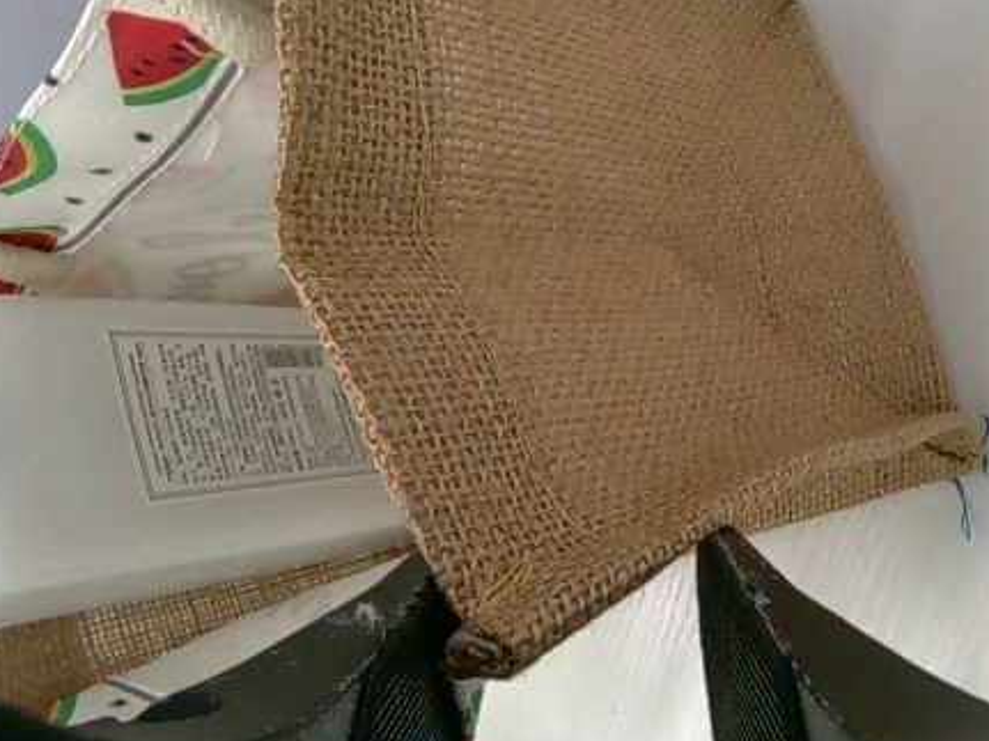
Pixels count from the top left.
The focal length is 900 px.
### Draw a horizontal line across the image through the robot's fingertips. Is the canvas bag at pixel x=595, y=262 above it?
Yes.

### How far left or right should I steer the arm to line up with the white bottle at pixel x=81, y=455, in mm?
122 mm to the left, roughly.

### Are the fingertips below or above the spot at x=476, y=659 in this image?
The fingertips appear above the spot at x=476, y=659 in the image.

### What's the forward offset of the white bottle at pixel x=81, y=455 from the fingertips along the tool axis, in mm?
Still 48 mm.

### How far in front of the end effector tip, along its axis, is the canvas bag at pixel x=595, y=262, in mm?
About 38 mm.

